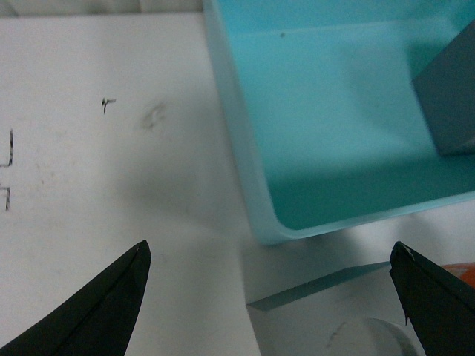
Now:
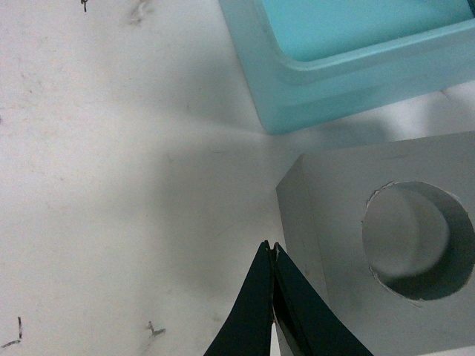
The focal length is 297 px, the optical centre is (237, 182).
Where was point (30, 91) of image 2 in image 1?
[42, 181]
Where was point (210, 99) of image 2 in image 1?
[207, 205]
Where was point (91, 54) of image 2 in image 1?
[104, 152]
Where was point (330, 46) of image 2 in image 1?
[317, 165]
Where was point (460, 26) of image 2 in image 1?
[418, 209]
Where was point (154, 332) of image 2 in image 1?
out of view
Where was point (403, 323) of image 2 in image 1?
out of view
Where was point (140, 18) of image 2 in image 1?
[153, 124]
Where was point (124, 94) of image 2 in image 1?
[129, 193]
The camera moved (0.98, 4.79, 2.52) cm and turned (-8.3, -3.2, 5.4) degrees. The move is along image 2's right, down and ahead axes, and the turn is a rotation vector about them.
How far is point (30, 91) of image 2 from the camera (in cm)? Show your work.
Same point in image 1: (42, 181)
Lens distortion: small
Corrected for the turn = (42, 181) rotated by (8.3, 3.2, -5.4) degrees = (63, 156)
Parallax in y = 156 − 91 = 65 px
Pixels from centre = 156 − 182 = -26 px
Depth = (focal length × move down − pixels from centre × move ahead) / parallax = (297 × 4.79 − (-26) × 2.52) / 65 = (1422.63 − (-65.52)) / 65 = 1488.15 / 65 = 22.9 cm
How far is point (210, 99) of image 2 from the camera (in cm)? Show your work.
Same point in image 1: (207, 205)
Lens distortion: small
Corrected for the turn = (207, 205) rotated by (8.3, 3.2, -5.4) degrees = (224, 164)
Parallax in y = 164 − 99 = 65 px
Pixels from centre = 164 − 182 = -18 px
Depth = (focal length × move down − pixels from centre × move ahead) / parallax = (297 × 4.79 − (-18) × 2.52) / 65 = (1422.63 − (-45.36)) / 65 = 1467.99 / 65 = 22.6 cm
